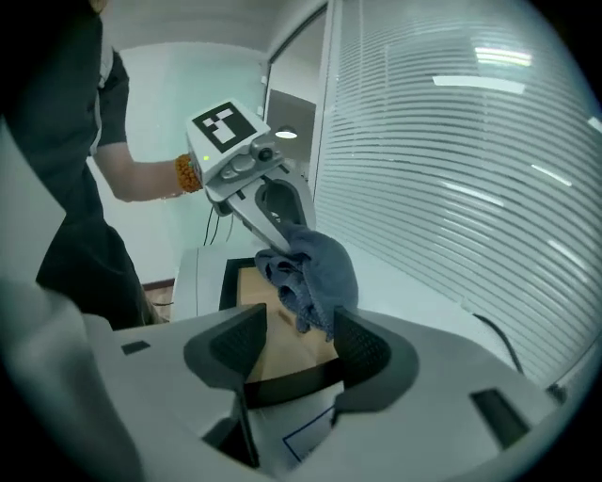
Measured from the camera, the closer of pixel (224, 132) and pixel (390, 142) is pixel (224, 132).
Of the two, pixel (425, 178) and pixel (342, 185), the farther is pixel (342, 185).
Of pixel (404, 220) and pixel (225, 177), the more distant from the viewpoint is pixel (404, 220).
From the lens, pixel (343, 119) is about 42.8 centimeters away.
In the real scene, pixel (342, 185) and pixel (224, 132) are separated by 45.0 centimeters, point to point.
